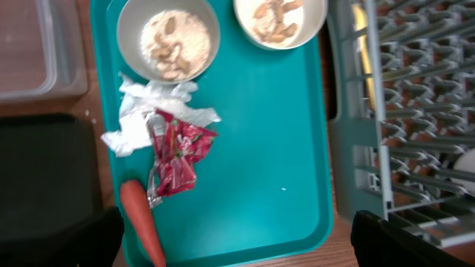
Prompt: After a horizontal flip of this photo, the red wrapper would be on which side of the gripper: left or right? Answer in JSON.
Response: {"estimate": "right"}

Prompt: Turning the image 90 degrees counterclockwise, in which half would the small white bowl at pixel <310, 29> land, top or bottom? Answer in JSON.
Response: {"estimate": "top"}

